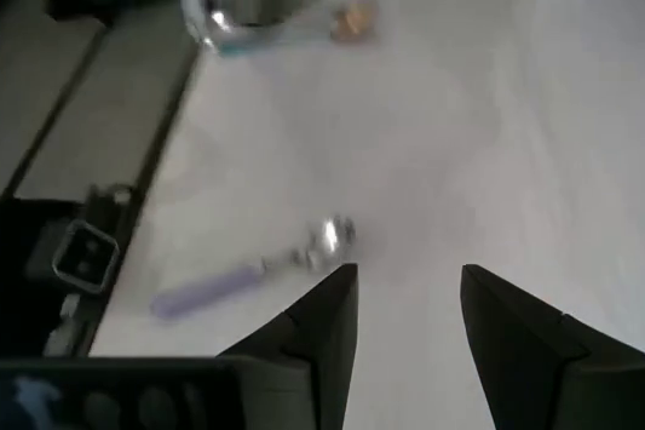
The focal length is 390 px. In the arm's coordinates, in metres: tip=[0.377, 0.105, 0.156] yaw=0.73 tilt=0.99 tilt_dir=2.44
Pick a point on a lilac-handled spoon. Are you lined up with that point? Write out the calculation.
Lilac-handled spoon: pixel (251, 277)
Where the gripper would land if lowered vertically: (446, 390)
Error right in the image ≈ -0.133 m
Error up in the image ≈ 0.080 m
Image right, in the arm's axes = (cos(yaw), sin(yaw)) = (cos(0.73), sin(0.73)) = (0.745, 0.667)
Image up, in the arm's axes = (-sin(yaw), cos(yaw)) = (-0.667, 0.745)
Move = error right × image right + error up × image up = -0.133 × (0.745, 0.667) + 0.080 × (-0.667, 0.745) = (-0.152, -0.029) m
Target = tip + move = (0.377, 0.105) + (-0.152, -0.029) = (0.225, 0.076) m
Distance to move = √((-0.152)² + (-0.029)²) = 0.155 m
Lined up (within 0.02 m)? 0.155 ≥ 0.02, so no
